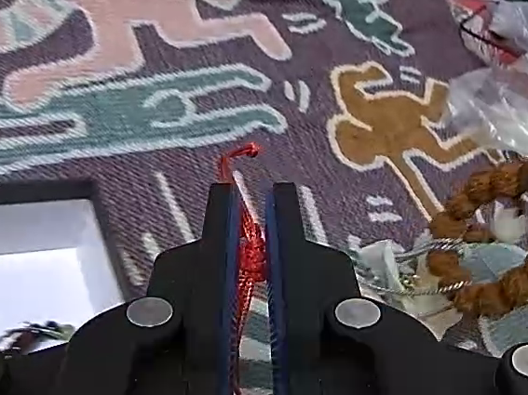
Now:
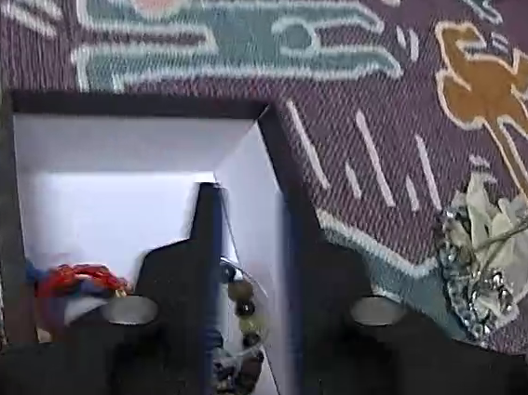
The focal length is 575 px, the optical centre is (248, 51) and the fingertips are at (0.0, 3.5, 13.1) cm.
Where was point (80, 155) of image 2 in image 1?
out of view
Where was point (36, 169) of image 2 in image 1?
out of view
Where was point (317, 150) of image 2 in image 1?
[186, 215]
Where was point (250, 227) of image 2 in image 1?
[101, 293]
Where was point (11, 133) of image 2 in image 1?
out of view
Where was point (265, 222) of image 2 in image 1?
[107, 288]
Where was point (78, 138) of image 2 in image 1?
out of view
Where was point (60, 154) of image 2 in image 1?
out of view
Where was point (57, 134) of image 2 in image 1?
out of view
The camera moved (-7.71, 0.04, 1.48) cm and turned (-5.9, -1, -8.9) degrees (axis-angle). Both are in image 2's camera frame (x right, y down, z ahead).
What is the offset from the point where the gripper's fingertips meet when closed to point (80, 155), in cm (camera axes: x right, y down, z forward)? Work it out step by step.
Match in image 1: out of view, so can't triangulate
Depth by eye ≈ 21.6 cm
Right of the camera ≈ -6.6 cm
Down from the camera ≈ 4.1 cm
Offset = (right, down, depth) − fingertips = (-6.6, 4.1, 21.6) − (0.0, 3.5, 13.1) = (-6.6, 0.6, 8.5) cm
Would closing now pinch that exact spot? no
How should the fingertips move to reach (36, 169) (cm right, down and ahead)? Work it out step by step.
Match in image 1: out of view, so can't triangulate
Depth by eye ≈ 21.6 cm
Right of the camera ≈ -8.5 cm
Down from the camera ≈ 4.7 cm
Offset = (right, down, depth) − fingertips = (-8.5, 4.7, 21.6) − (0.0, 3.5, 13.1) = (-8.5, 1.2, 8.5) cm
Would closing now pinch that exact spot? no
